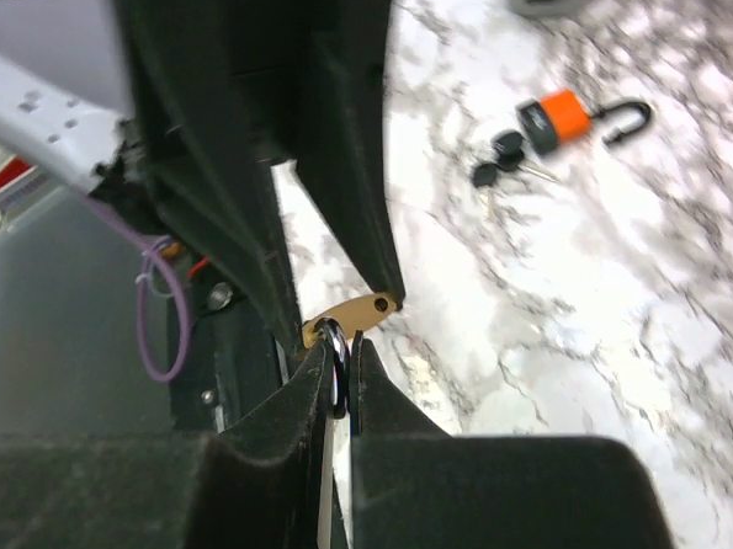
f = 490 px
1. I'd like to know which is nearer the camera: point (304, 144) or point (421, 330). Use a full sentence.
Of point (304, 144) and point (421, 330), the one in front from the camera's view is point (304, 144).
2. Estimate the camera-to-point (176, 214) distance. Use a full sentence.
Point (176, 214) lies at roughly 17.8 cm from the camera.
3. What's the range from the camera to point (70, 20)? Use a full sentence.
Seen from the camera, point (70, 20) lies at a depth of 59.6 cm.
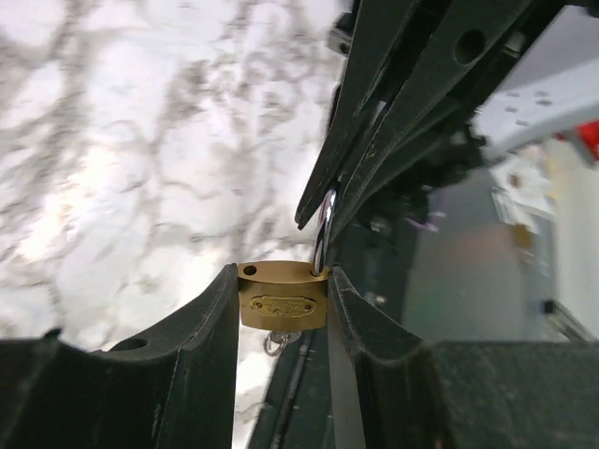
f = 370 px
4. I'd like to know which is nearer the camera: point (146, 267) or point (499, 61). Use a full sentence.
Of point (146, 267) and point (499, 61), the one in front from the camera's view is point (499, 61).
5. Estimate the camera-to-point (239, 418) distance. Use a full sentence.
Point (239, 418) lies at roughly 31.9 cm from the camera.
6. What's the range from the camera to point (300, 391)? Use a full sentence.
Seen from the camera, point (300, 391) lies at a depth of 36.3 cm.
